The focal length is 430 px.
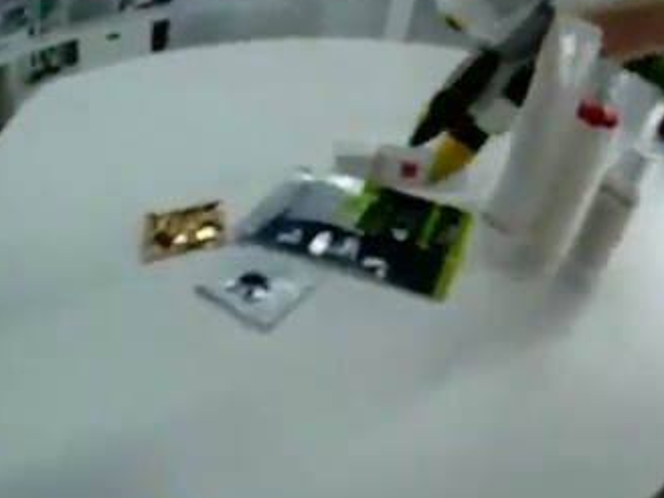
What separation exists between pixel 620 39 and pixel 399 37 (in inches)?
111.55

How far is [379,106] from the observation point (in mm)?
583

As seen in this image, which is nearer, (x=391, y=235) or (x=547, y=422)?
(x=547, y=422)

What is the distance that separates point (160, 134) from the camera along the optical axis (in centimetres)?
47.3

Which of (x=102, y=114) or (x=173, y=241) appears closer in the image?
(x=173, y=241)

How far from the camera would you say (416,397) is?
8.08 inches

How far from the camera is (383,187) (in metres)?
0.385

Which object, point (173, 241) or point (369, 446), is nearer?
point (369, 446)

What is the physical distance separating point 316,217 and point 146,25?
7.034 ft

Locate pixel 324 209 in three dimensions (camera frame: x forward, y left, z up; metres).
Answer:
(0.338, 0.006, 0.031)

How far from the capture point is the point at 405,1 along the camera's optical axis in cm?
257.6

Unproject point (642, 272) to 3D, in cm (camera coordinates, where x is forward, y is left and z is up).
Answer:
(31.7, -27.9, -0.9)

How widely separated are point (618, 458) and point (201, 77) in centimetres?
76.5

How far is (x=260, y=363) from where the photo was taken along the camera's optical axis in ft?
0.721

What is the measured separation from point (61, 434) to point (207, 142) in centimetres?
34.1

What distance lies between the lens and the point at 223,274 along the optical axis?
10.83 inches

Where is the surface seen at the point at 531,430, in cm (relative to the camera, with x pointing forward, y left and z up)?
(18.8, -10.1, -9.1)

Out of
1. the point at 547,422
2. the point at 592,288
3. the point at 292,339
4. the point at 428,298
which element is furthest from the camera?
the point at 592,288

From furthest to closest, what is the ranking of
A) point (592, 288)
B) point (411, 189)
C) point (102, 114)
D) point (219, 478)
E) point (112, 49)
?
1. point (112, 49)
2. point (102, 114)
3. point (411, 189)
4. point (592, 288)
5. point (219, 478)

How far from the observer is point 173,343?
0.228 meters

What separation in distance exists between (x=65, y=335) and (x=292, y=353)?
5.85 inches

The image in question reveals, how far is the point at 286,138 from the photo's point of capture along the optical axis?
46.3cm

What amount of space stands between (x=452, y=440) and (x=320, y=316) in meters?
0.104
